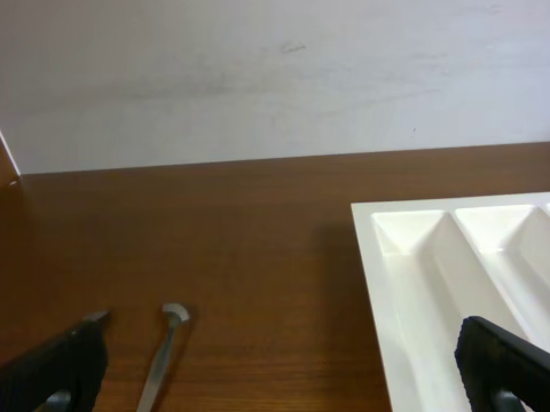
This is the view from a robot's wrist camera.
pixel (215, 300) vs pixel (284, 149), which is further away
pixel (284, 149)
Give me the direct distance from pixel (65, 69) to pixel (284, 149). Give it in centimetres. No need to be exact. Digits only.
36
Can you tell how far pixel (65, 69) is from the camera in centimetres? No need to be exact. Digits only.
58
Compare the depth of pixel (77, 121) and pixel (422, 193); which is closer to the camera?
pixel (422, 193)
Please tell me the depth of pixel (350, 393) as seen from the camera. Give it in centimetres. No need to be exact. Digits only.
26
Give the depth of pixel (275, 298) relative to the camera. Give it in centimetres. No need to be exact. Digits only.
34
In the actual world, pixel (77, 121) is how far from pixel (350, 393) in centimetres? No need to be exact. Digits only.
58
